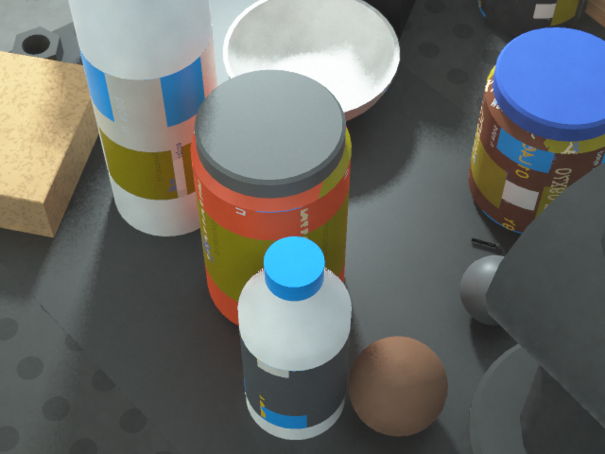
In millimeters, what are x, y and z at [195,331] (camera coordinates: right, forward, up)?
(-67, 687, -65)

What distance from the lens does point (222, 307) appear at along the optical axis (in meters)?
0.680

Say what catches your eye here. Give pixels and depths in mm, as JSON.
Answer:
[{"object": "bowl", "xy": [318, 46], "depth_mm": 819}]

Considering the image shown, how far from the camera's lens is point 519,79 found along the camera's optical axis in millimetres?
658

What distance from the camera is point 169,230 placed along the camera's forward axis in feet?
2.371

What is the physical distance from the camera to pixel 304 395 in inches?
23.59

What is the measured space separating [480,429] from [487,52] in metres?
0.326

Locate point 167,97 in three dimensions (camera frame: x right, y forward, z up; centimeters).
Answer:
(-7.6, 62.2, 7.2)

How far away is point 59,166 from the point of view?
0.713 metres

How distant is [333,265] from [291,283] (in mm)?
112

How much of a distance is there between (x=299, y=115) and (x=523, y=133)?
15.0cm

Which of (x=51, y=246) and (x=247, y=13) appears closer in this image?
(x=51, y=246)

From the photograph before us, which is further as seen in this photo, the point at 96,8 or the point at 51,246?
the point at 51,246

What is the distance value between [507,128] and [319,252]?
0.175 metres

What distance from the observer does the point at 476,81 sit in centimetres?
80.8

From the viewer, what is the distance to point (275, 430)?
640mm

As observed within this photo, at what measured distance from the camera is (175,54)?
0.598 m
